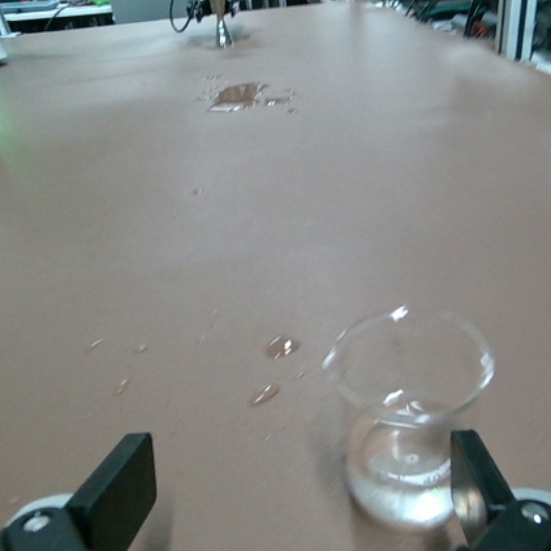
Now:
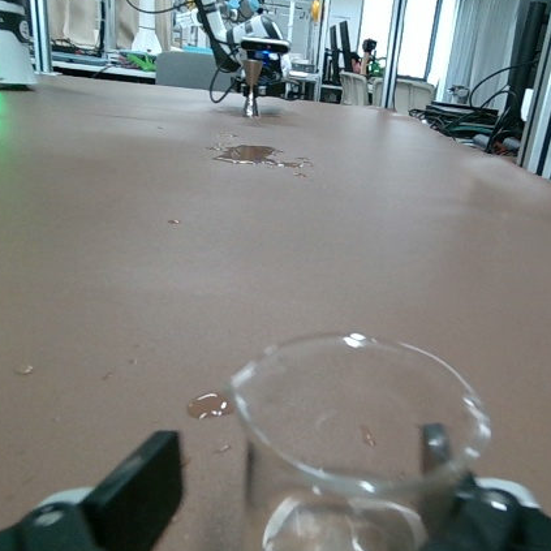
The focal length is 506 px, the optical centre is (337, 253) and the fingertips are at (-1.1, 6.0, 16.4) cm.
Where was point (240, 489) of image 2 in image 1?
[332, 411]
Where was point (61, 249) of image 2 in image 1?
[117, 240]
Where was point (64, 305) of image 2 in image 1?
[143, 290]
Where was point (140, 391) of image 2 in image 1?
[227, 347]
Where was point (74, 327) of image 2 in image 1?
[159, 307]
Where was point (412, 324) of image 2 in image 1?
[422, 248]
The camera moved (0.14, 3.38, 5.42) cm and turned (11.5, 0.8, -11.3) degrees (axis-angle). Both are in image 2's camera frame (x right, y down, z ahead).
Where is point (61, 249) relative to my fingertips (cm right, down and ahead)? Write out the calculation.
Same point in image 1: (117, 240)
Lens distortion: small
Without the rotation = (117, 240) rotated by (-11.5, -0.8, 11.3) degrees = (104, 297)
Disparity in y = 297 - 249 = 48 px
Pixels from centre = 297 - 253 = 44 px
Depth = (focal length * move down - pixels from centre * move ahead) / disparity = (506 * 3.38 - 44 * 5.42) / 48 = (1710.28 - 238.48) / 48 = 1471.8 / 48 = 30.7 cm
Right of the camera ~ -17.0 cm
Down from the camera ~ -0.2 cm
From the fingertips = (right, down, depth) - fingertips = (-17.0, -0.2, 30.7) - (-1.1, 6.0, 16.4) = (-15.9, -6.2, 14.3) cm
If I closed now, would that point be between the fingertips? no
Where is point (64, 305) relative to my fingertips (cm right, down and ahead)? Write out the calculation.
Same point in image 1: (143, 290)
Lens distortion: small
Without the rotation = (143, 290) rotated by (-11.5, -0.8, 11.3) degrees = (116, 353)
Disparity in x = 116 - 64 = 52 px
Pixels from centre = 116 - 337 = -221 px
Depth = (focal length * move right - pixels from centre * move ahead) / disparity = (506 * 0.14 - (-221) * 5.42) / 52 = (70.84 - (-1197.82)) / 52 = 1268.66 / 52 = 24.4 cm
Right of the camera = (x - centre x) * depth / focal length = (64 - 337) * 24.4 / 506 = -13.2 cm
Down from the camera = (y - centre y) * depth / focal length = (305 - 253) * 24.4 / 506 = 2.5 cm
From the fingertips = (right, down, depth) - fingertips = (-13.2, 2.5, 24.4) - (-1.1, 6.0, 16.4) = (-12.1, -3.5, 8.0) cm
If I closed now, would that point be between the fingertips? no
